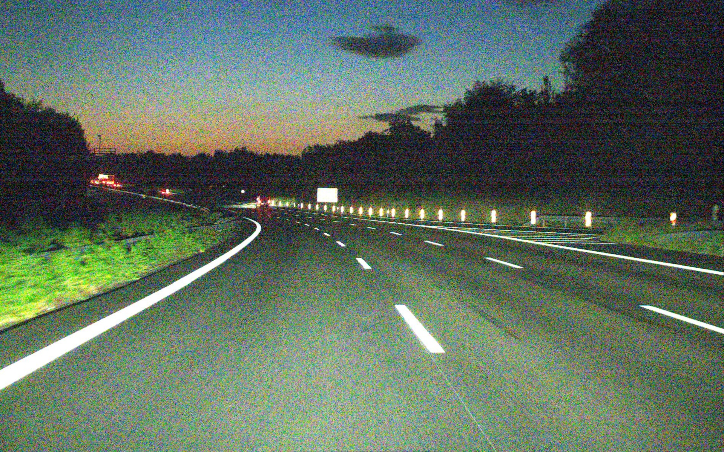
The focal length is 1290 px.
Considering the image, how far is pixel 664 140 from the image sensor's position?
2790 inches

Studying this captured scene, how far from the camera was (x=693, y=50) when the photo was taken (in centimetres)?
7465

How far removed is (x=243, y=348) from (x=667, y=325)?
604cm

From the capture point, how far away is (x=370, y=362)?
12.4m

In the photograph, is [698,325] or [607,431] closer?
[607,431]

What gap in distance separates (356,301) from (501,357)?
24.0 feet

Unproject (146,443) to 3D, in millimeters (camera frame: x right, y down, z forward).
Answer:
(-1368, 1416, 8284)

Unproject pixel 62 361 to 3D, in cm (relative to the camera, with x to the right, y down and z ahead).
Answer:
(-287, 134, 1248)

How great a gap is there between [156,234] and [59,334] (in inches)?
893

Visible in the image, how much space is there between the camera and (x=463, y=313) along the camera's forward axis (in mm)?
18308

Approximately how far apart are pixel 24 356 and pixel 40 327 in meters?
2.95

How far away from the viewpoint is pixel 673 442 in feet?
27.6

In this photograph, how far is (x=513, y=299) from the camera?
68.4 feet

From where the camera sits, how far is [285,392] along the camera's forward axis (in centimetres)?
1044

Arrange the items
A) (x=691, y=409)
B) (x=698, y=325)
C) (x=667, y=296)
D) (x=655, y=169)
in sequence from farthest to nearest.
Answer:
(x=655, y=169) → (x=667, y=296) → (x=698, y=325) → (x=691, y=409)

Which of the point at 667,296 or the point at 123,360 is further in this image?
the point at 667,296

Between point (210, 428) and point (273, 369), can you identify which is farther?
point (273, 369)

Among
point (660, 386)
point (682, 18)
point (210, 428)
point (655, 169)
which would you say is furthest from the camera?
point (682, 18)

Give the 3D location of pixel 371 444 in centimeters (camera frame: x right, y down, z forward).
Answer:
(8, 141, 822)

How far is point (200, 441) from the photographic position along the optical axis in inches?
329

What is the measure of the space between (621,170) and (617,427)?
69954 millimetres

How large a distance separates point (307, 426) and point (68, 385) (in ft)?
8.95

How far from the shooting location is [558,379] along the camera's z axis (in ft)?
37.8
